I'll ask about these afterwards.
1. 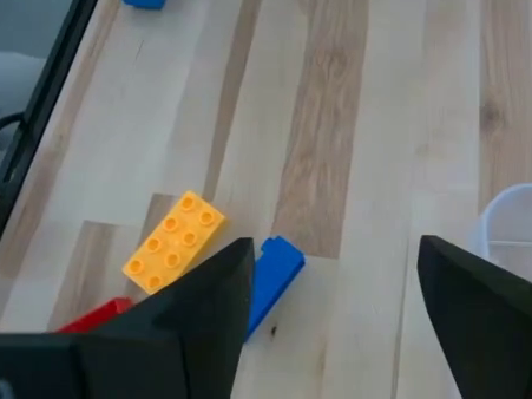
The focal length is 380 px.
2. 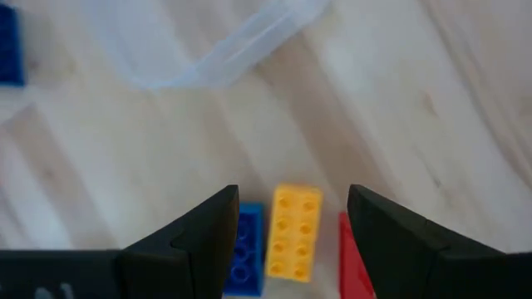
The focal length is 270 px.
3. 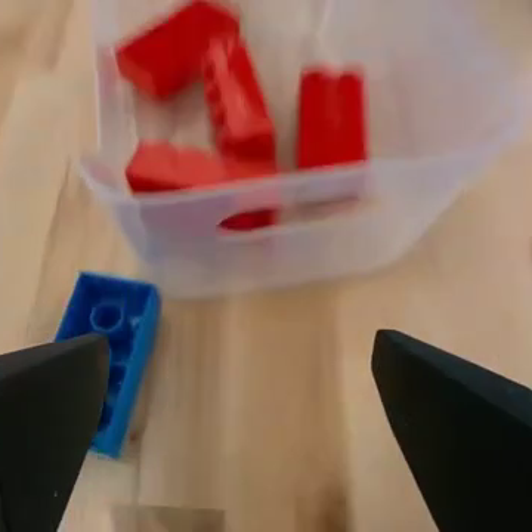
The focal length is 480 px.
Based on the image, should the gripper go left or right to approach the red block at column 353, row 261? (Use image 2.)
right
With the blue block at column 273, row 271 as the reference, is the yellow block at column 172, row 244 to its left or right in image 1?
left
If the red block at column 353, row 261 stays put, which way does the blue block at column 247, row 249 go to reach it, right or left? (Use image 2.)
right
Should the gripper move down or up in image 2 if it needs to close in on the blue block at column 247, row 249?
down
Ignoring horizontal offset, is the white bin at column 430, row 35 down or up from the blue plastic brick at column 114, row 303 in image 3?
up
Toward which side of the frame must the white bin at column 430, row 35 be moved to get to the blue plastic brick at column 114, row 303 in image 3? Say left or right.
left
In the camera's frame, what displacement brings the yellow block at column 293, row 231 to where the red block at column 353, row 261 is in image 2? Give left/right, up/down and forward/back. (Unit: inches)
right 1.7, down 0.9 and forward 0.1
